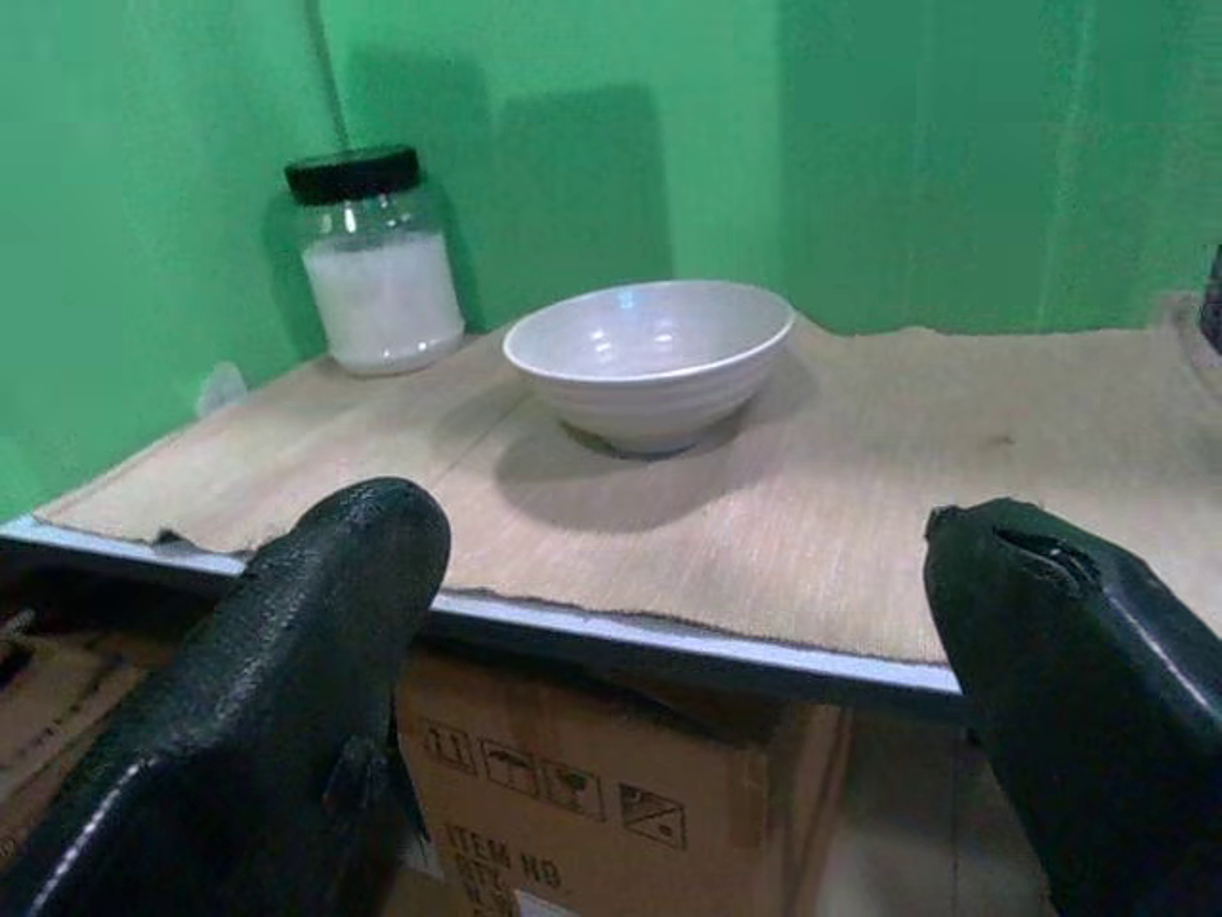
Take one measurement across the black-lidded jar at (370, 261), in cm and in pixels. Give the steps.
Actual size ≈ 9.9 cm
Edges: (310, 275), (446, 244)
Apparent size = sqrt((446 - 310)^2 + (275 - 244)^2) = 139 px
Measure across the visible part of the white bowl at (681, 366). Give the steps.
Actual size ≈ 12.0 cm
Edges: (521, 375), (777, 361)
Apparent size = sqrt((777 - 521)^2 + (375 - 361)^2) = 256 px
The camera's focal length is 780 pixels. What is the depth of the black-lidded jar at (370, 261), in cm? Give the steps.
Distance from the camera = focal length * actual size / apparent size = 780 * 9.9 / 139 = 55.6 cm
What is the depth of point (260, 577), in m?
0.073
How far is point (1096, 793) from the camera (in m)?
0.068
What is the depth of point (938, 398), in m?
0.434
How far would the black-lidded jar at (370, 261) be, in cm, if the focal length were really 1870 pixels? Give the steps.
Distance from the camera = focal length * actual size / apparent size = 1870 * 9.9 / 139 = 133.2 cm
